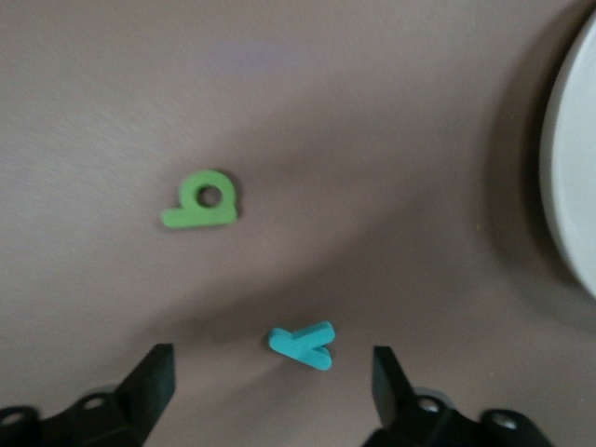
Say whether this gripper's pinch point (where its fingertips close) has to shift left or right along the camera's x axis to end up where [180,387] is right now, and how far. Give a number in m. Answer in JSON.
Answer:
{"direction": "left", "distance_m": 0.050}

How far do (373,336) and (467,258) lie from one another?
2.58 inches

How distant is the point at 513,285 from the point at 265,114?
0.162m

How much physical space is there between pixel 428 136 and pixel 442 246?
0.188 feet

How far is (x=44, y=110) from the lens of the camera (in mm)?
152

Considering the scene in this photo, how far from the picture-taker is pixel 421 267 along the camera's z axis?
0.190 m

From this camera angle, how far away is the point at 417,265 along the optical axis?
18.9 cm

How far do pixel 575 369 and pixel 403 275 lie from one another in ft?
0.429

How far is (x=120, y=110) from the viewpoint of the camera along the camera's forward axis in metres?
0.156

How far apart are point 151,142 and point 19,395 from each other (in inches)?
5.40

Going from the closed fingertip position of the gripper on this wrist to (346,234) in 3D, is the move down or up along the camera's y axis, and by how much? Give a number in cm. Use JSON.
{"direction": "up", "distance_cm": 5.5}

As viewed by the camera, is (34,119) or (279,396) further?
(279,396)

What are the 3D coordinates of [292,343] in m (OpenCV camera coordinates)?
(-0.004, 0.059, 0.180)

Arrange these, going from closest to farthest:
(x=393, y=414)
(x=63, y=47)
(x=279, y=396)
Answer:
(x=393, y=414), (x=63, y=47), (x=279, y=396)

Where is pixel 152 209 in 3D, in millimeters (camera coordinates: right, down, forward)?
(-68, -7, 165)

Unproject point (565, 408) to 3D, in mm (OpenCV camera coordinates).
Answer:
(164, 114, 221)

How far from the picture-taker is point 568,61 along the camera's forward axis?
0.523 ft

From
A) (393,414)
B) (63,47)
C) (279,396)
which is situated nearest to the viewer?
(393,414)

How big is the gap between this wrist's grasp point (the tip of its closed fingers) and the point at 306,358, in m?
0.025

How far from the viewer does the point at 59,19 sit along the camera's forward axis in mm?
147

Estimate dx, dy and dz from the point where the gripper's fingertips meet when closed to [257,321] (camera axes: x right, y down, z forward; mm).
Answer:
(-11, -11, 18)

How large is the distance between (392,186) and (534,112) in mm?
83

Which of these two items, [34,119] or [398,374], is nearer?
[398,374]

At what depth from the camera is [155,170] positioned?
6.40 inches

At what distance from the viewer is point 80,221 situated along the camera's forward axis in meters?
0.162

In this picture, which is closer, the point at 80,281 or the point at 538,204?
the point at 80,281

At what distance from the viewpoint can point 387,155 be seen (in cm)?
17.7
